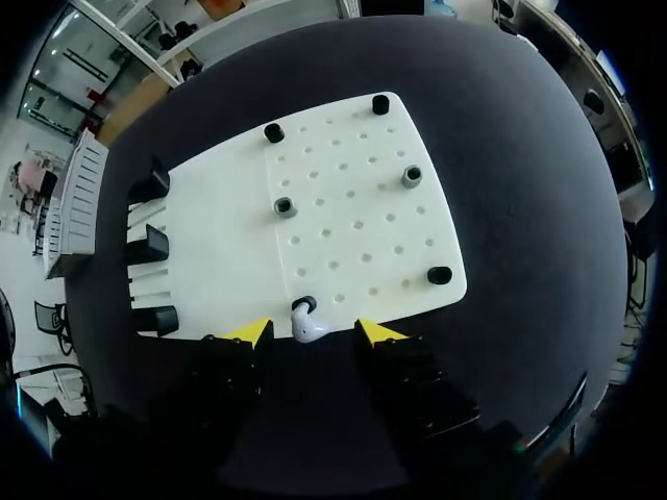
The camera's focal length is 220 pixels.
Operator: What's the camera depth reading for the earbud at 307,328? Use centimeters. Just the number.
Robot: 9.9
Operator: Give me the direct distance from the earbud at 307,328 to the point at 197,292. Use centimeters. Just the number.
Robot: 10.0
Operator: Depth-wise, which is further back, the point at 195,224 or the point at 156,133?
Robot: point at 156,133
